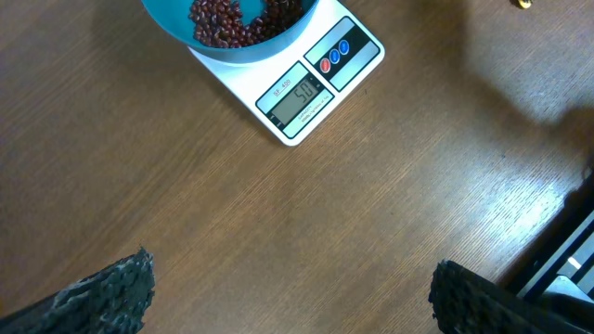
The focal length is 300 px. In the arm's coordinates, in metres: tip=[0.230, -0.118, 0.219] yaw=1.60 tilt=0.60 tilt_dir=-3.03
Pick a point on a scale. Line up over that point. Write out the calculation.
Scale: at (291, 86)
Going straight down, the gripper lands at: (306, 229)
Error right in the image ≈ -0.018 m
Error up in the image ≈ 0.151 m
Image right, in the arm's axes = (cos(yaw), sin(yaw)) = (cos(1.60), sin(1.60)) = (-0.029, 1.000)
Image up, in the arm's axes = (-sin(yaw), cos(yaw)) = (-1.000, -0.029)
Move = error right * image right + error up * image up = -0.018 * (-0.029, 1.000) + 0.151 * (-1.000, -0.029) = (-0.150, -0.022) m
New position = tip + move = (0.230, -0.118) + (-0.150, -0.022) = (0.080, -0.140) m
Length of the move = sqrt((-0.150)^2 + (-0.022)^2) = 0.152 m
Already lined up (within 0.02 m)? 0.152 >= 0.02, so no
